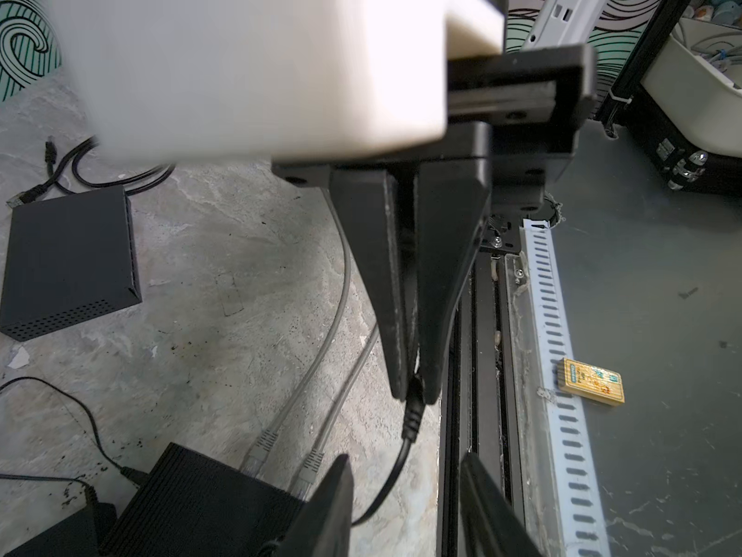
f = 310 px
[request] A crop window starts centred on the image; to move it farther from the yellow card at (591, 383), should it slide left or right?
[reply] left
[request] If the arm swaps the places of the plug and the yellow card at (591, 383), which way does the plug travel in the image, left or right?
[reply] right
